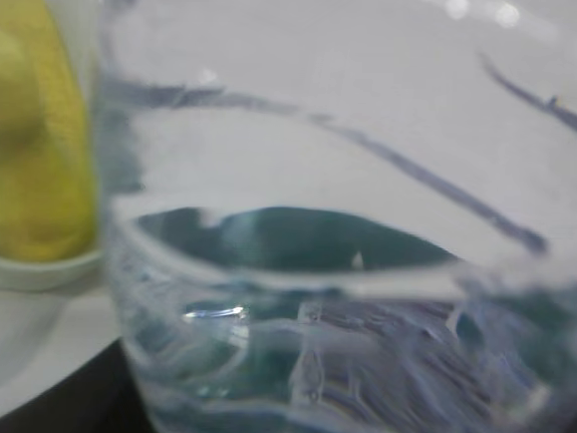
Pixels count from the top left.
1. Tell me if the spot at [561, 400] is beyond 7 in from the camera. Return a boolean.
false
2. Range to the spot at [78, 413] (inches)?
The depth is 2.9 in.
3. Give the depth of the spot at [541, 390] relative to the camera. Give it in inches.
The spot at [541, 390] sits about 3.2 in away.
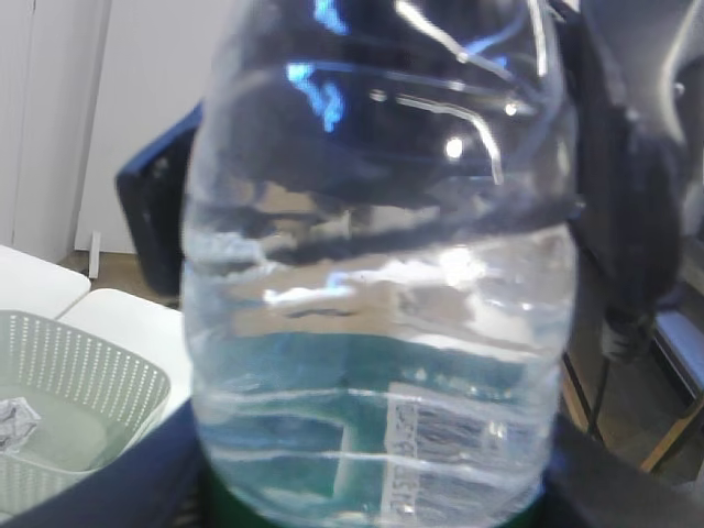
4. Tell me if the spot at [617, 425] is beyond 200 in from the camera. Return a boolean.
false
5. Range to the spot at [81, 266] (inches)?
The depth is 83.1 in.
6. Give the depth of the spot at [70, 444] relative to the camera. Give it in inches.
The spot at [70, 444] sits about 22.4 in away.
